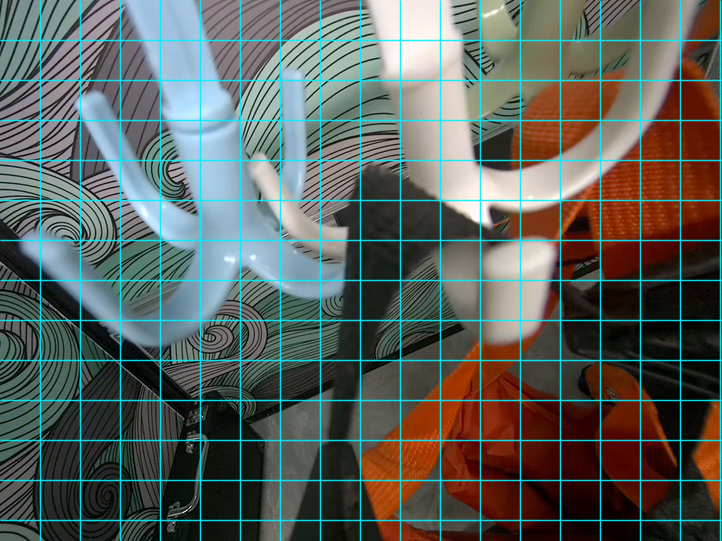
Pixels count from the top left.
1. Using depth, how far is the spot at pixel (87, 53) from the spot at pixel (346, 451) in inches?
22.3 in
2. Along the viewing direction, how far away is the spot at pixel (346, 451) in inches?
3.3 in
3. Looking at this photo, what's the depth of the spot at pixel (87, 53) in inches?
15.3 in
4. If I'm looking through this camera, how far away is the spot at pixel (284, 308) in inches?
26.5 in
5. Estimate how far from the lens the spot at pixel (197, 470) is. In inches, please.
18.0 in
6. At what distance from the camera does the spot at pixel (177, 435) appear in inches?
25.9 in
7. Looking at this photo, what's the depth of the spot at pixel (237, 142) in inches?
2.5 in
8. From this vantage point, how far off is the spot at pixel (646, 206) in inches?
4.2 in
